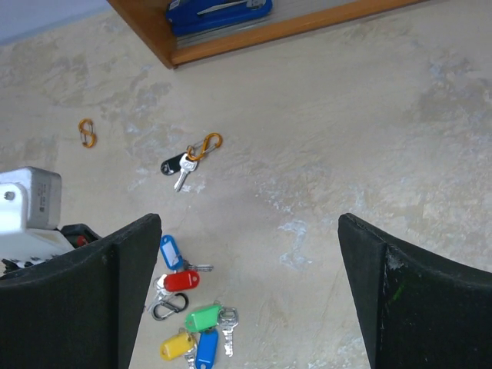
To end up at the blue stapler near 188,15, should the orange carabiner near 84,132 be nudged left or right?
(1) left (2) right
2
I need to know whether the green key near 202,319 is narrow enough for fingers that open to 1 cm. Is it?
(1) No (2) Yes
1
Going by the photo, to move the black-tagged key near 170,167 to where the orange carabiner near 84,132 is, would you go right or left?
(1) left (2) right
1
